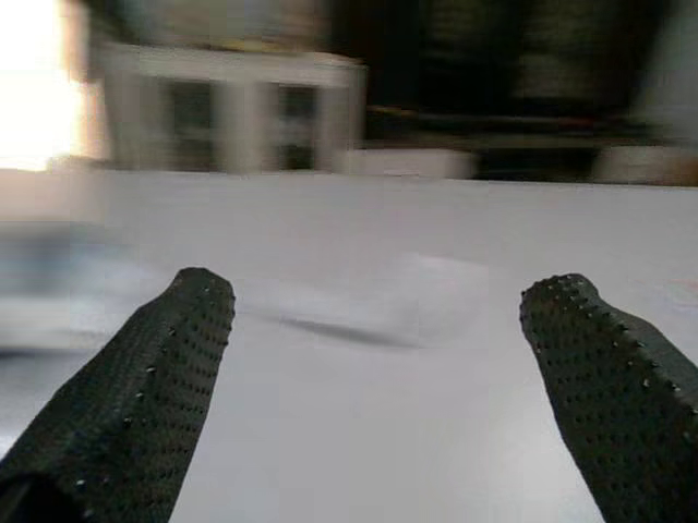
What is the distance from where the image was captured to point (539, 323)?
0.317ft

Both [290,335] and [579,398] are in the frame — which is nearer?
[579,398]

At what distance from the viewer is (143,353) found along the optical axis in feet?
0.212

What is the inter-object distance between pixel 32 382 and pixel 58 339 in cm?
4.5

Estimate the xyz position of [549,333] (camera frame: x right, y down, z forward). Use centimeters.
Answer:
(4.3, 1.6, 9.2)

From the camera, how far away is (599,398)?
0.075 m

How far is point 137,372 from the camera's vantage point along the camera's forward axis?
0.061m

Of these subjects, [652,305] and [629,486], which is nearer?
[629,486]

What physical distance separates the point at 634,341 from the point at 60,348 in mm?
335

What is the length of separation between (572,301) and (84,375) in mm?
85

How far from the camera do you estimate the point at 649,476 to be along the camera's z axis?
0.063m

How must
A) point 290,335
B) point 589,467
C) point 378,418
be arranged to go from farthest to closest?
point 290,335
point 378,418
point 589,467

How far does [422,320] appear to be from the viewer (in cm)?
34.8

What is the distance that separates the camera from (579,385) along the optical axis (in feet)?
0.263

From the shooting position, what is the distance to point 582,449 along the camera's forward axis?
79 millimetres

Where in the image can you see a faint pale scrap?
[435, 279]

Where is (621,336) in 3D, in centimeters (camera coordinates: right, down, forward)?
(4.5, 1.3, 7.2)

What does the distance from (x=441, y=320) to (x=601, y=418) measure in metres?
0.278
